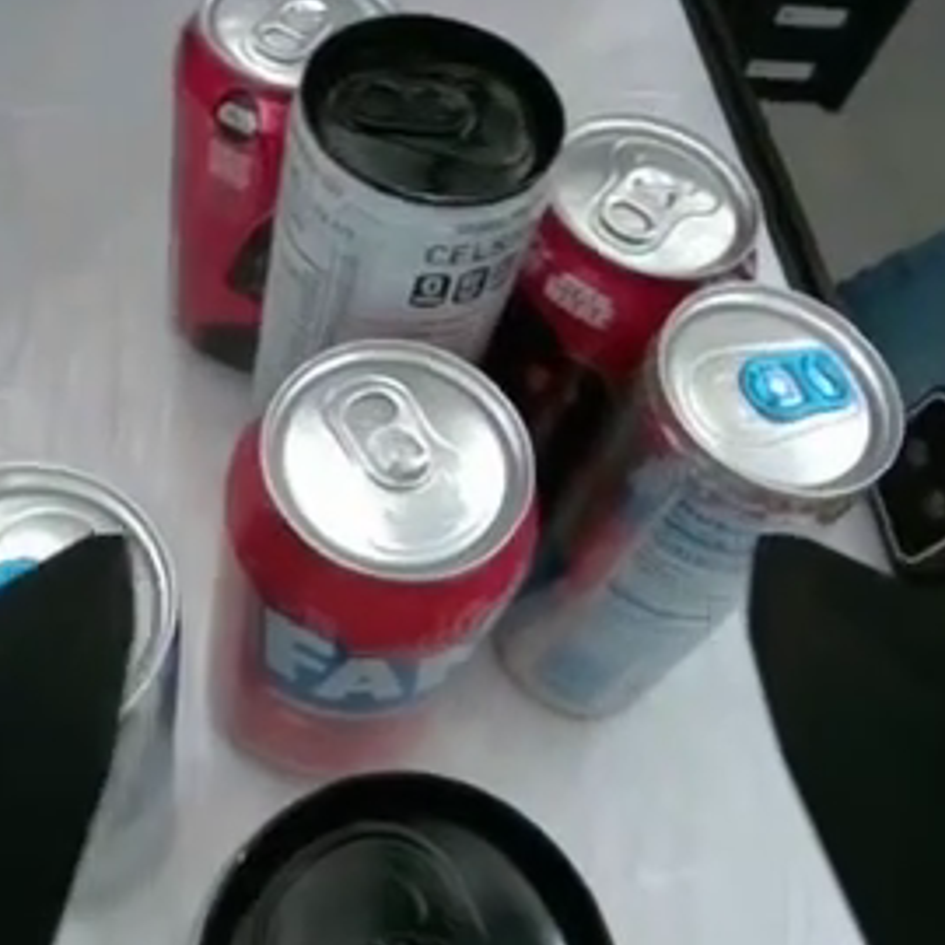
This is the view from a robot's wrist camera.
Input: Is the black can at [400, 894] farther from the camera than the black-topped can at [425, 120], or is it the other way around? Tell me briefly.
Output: The black-topped can.
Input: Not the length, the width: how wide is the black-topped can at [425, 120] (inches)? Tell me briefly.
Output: The black-topped can at [425, 120]: about 2.1 inches.
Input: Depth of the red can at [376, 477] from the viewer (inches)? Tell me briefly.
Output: 8.6 inches or so.
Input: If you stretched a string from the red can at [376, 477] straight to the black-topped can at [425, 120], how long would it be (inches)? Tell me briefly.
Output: They're about 2.9 inches apart.
